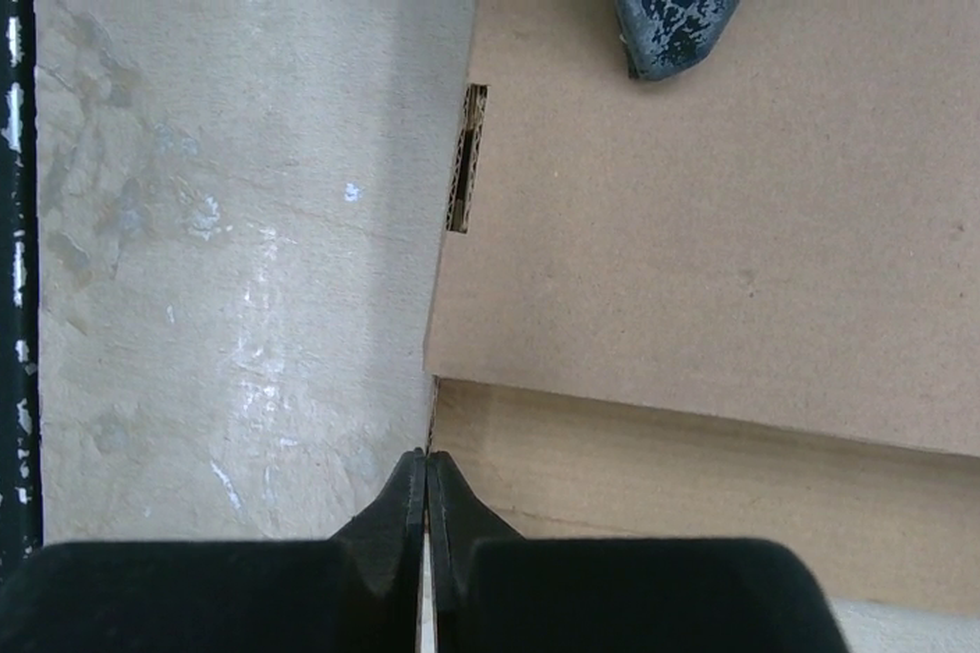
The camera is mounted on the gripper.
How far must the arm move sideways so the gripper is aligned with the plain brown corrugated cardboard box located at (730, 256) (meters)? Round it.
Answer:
right: 0.06 m
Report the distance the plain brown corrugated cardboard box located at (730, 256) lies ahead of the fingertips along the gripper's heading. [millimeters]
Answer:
13 mm
